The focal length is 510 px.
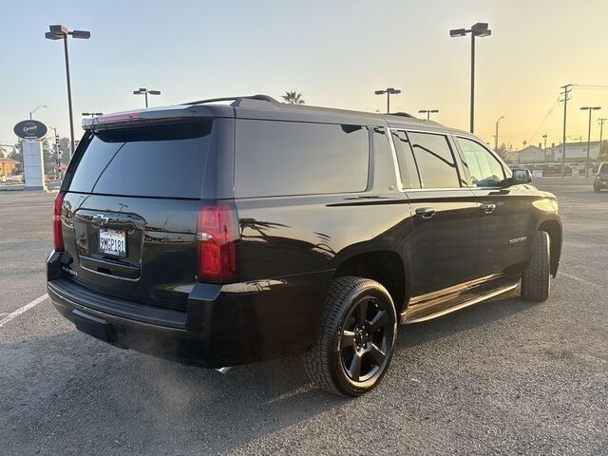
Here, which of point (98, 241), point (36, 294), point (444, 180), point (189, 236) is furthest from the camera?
point (36, 294)

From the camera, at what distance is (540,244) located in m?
5.37

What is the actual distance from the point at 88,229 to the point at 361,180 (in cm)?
185

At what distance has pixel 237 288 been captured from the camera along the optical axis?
268 cm

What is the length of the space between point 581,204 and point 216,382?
19.1m

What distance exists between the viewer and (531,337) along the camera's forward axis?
4.44 metres

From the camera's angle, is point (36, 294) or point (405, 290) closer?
point (405, 290)

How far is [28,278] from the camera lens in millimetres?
6980

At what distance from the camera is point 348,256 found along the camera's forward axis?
3209mm

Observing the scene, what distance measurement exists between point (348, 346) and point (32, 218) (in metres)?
16.3

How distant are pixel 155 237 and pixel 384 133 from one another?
6.19ft

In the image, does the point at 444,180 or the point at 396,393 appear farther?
the point at 444,180

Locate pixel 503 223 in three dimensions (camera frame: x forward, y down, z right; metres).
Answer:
(4.77, -0.04, 1.88)

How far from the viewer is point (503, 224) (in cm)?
475

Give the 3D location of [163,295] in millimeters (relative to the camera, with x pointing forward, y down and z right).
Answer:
(2859, 384, -792)

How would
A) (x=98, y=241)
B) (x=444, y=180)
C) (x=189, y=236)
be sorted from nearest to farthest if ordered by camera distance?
(x=189, y=236) < (x=98, y=241) < (x=444, y=180)

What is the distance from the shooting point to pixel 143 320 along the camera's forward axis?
9.32 feet

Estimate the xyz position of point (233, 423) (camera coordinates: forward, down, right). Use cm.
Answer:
(304, 117, -42)

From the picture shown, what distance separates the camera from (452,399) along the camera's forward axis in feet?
10.8

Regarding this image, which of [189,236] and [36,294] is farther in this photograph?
[36,294]

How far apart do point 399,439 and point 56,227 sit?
9.31ft

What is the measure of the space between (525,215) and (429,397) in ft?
8.49

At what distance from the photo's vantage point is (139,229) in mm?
2916
